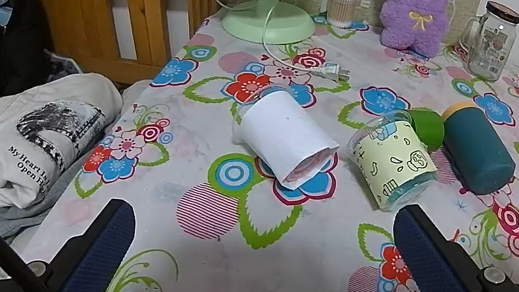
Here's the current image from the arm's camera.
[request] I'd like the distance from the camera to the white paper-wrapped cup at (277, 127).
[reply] 28.9 centimeters
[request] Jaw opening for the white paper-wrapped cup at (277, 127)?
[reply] 6.1 centimeters
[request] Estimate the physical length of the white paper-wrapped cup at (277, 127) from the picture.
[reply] 9.7 centimeters
